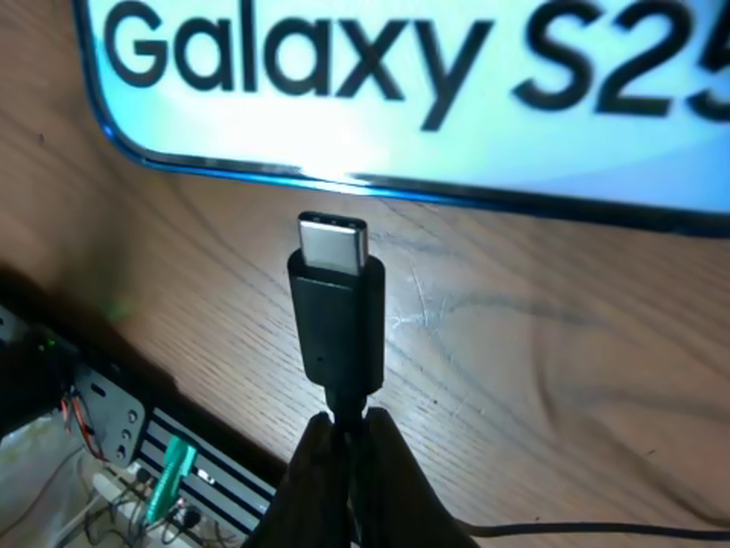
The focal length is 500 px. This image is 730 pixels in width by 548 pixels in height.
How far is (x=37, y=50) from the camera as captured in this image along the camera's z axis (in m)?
0.346

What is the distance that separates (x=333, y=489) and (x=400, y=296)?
0.234 m

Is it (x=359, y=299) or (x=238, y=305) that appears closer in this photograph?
(x=359, y=299)

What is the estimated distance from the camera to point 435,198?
11.23 inches

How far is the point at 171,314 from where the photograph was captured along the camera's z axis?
0.362 m

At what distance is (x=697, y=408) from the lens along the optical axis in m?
0.270

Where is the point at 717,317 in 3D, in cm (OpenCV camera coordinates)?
(17.7, 2.2, 25.8)

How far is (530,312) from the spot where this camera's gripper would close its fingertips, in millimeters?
214

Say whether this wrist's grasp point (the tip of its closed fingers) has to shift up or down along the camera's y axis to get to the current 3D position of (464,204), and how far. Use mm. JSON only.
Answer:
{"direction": "up", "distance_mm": 73}

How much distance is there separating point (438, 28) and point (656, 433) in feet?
0.818

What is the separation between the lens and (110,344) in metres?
0.388

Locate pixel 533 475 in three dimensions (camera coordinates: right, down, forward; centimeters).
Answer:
(10.1, 12.2, 30.4)

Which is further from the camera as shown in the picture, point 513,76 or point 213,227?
point 213,227

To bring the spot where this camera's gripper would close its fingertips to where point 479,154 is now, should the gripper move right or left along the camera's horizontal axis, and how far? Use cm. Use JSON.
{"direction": "right", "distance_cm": 6.8}

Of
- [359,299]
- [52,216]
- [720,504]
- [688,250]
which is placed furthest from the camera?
[52,216]

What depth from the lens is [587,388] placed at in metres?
0.284

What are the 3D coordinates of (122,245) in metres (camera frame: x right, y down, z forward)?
(-0.184, -0.021, 0.362)

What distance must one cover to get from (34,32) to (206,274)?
0.718 feet

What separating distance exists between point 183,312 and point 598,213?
11.01 inches

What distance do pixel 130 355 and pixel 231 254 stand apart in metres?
0.134

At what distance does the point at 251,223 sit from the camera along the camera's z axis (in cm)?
32.5

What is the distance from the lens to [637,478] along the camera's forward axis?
0.286m

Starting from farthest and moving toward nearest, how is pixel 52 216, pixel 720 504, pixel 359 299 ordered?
pixel 52 216, pixel 720 504, pixel 359 299

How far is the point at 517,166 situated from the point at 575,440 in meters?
0.161

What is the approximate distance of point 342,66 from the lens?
11.18 inches

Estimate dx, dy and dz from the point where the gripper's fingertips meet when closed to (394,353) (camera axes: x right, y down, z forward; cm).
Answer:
(2.4, 1.6, 21.9)

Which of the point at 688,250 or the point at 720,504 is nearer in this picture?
the point at 688,250
